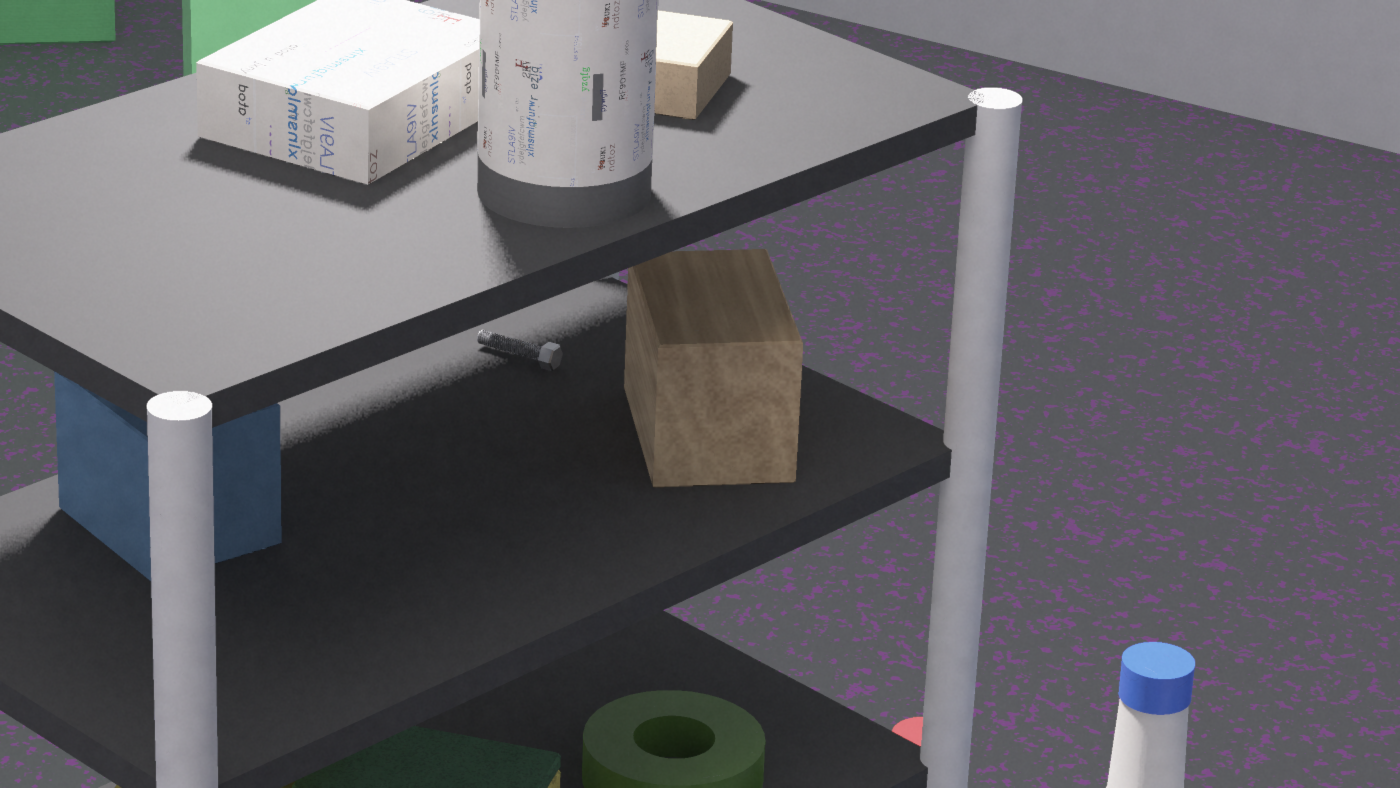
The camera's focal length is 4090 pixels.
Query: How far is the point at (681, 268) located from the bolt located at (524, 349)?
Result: 0.09 metres
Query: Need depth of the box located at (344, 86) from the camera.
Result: 1.40 metres
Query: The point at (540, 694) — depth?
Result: 1.65 metres
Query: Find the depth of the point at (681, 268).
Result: 1.55 metres
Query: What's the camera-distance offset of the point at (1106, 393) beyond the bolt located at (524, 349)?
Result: 2.57 metres
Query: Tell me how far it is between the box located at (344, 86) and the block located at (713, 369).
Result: 0.18 metres
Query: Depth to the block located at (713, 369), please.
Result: 1.49 metres
